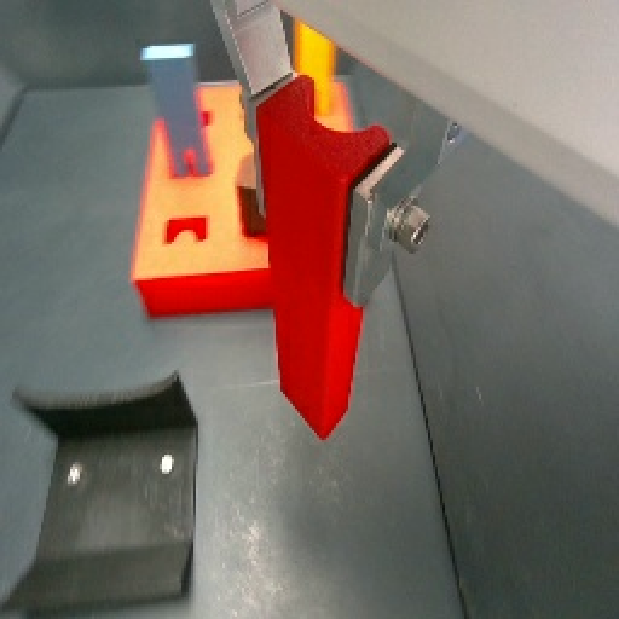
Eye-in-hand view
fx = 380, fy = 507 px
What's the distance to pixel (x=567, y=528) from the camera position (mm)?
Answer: 243mm
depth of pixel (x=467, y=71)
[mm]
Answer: 66mm
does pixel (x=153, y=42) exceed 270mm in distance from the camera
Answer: yes
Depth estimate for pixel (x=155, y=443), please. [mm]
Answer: 325mm
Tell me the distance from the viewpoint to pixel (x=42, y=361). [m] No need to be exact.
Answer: 0.36m
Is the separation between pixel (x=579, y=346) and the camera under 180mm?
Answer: no
